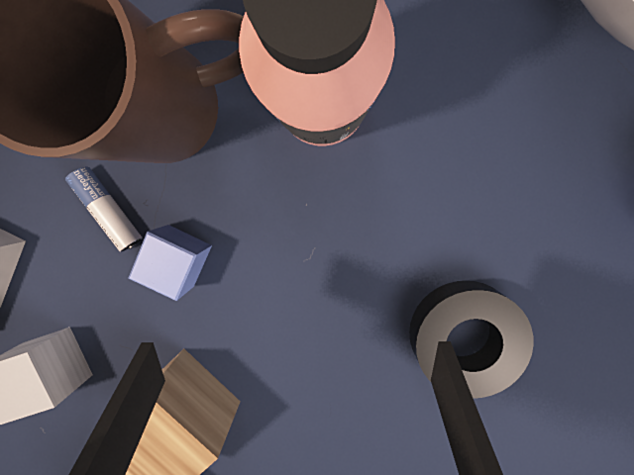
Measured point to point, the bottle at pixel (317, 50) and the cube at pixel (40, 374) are 0.230 m apart.
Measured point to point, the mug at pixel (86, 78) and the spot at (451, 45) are 0.191 m apart.
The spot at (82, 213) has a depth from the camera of 0.228 m.
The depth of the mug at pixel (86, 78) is 0.194 m.
